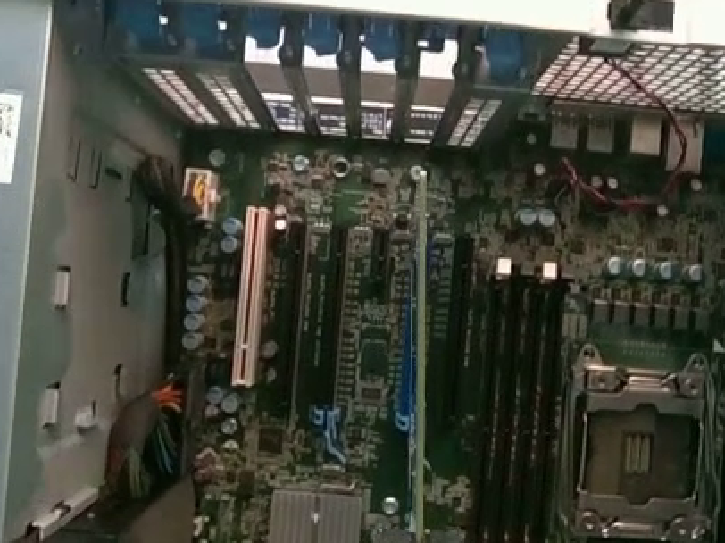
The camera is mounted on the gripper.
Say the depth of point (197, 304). 0.343 meters
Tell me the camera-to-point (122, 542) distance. 0.236 meters
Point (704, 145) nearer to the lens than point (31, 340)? no
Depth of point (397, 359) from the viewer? 0.349 meters
